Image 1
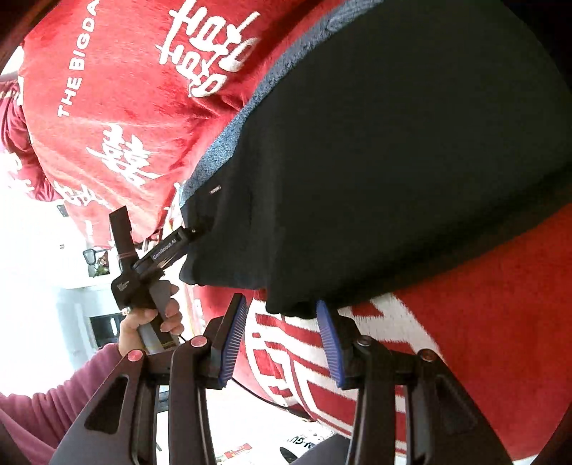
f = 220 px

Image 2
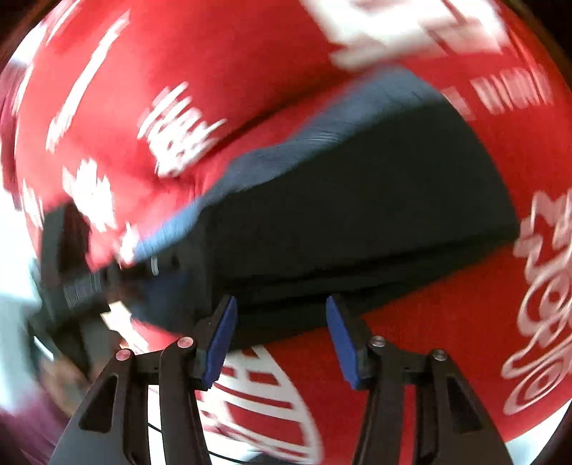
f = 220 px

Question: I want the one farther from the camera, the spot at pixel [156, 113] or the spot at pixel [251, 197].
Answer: the spot at pixel [156, 113]

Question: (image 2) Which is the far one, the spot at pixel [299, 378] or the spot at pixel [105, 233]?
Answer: the spot at pixel [105, 233]

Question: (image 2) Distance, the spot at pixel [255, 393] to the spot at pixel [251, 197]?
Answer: approximately 7.4 in

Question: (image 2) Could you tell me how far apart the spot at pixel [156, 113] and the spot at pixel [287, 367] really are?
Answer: approximately 15.0 in

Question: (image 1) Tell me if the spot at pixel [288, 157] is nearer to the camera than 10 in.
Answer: yes

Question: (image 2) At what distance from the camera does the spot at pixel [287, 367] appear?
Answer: approximately 6.7 in

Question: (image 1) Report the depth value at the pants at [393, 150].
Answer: approximately 3.7 in

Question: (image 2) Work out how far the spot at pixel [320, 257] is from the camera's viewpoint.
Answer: approximately 5.2 in

